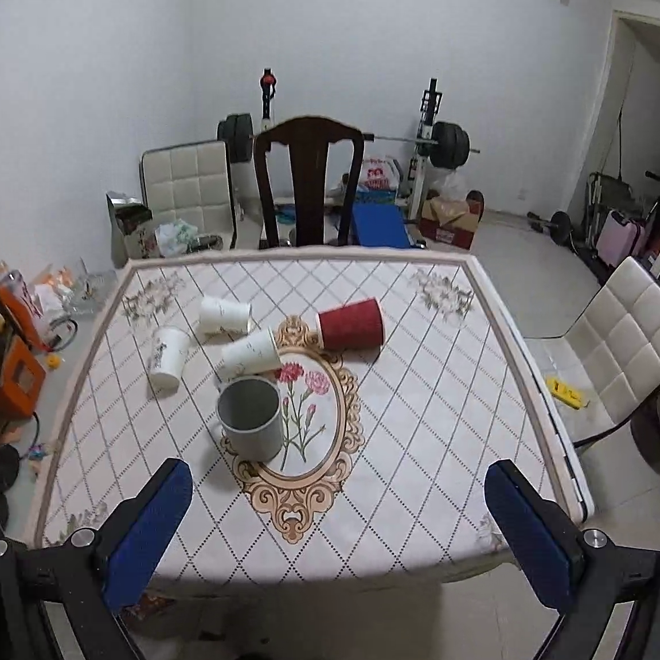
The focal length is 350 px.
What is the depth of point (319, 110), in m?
1.868
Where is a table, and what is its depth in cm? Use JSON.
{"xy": [426, 430], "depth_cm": 52.3}
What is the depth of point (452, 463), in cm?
48.8
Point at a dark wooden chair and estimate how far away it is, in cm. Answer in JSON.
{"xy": [309, 187], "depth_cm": 124.7}
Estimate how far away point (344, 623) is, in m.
0.845
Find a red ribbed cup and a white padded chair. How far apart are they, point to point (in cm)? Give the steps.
Red ribbed cup: at (352, 331), depth ≈ 57.5 cm
White padded chair: at (633, 344), depth ≈ 79.5 cm
Offset in the image plane ≈ 87.6 cm
Depth offset = 79.5 - 57.5 = 22.0 cm
Straight-line distance = sqrt(offset in the image plane^2 + depth offset^2) = sqrt(87.6^2 + 22.0^2) = 90.3 cm
